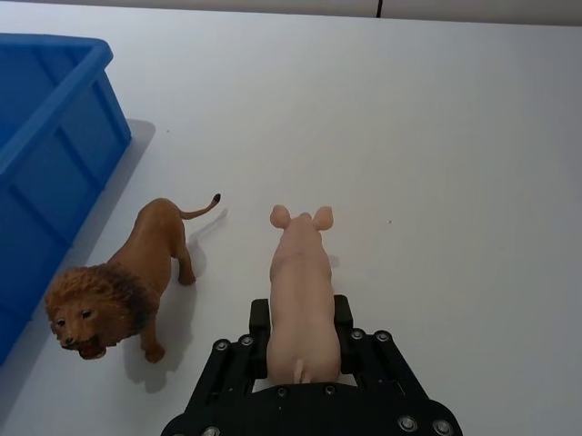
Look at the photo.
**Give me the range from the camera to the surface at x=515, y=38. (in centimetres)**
36.3 cm

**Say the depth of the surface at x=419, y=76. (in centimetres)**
32.6 cm

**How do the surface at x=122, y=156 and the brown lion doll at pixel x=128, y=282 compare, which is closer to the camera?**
the brown lion doll at pixel x=128, y=282

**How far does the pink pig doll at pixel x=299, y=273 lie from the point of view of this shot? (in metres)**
0.157 m

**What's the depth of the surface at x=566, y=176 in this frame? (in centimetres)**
24.8 cm

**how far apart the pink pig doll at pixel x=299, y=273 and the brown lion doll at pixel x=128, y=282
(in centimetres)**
6.9 cm

